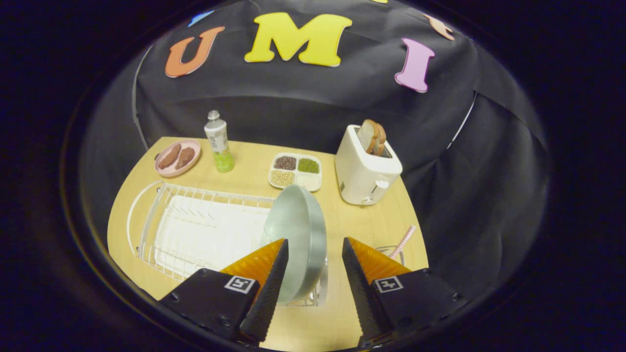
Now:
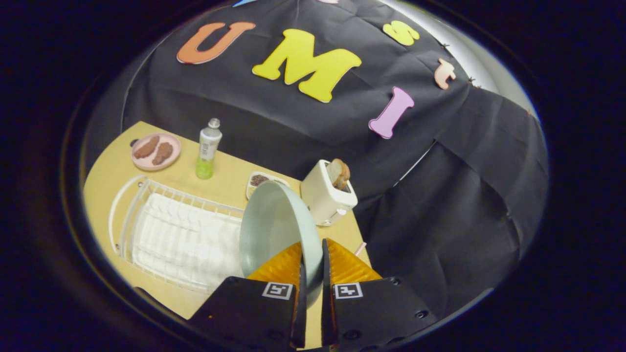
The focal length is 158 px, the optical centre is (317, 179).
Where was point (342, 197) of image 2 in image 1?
[380, 165]
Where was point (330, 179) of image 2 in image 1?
[363, 145]
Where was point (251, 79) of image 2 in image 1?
[248, 67]
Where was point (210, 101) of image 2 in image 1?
[218, 99]
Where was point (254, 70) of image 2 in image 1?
[247, 59]
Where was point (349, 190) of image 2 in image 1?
[390, 155]
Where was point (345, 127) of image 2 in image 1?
[370, 87]
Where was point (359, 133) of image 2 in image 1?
[389, 90]
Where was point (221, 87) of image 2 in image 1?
[220, 83]
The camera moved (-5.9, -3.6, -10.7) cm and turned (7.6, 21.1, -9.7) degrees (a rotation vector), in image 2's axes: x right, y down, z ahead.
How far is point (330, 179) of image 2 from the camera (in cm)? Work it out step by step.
Same point in image 1: (363, 145)
Lens distortion: too large to triangulate
Depth by eye: about 54.7 cm
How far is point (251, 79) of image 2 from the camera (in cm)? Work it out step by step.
Same point in image 1: (248, 67)
Lens distortion: too large to triangulate
Depth by eye: about 44.1 cm
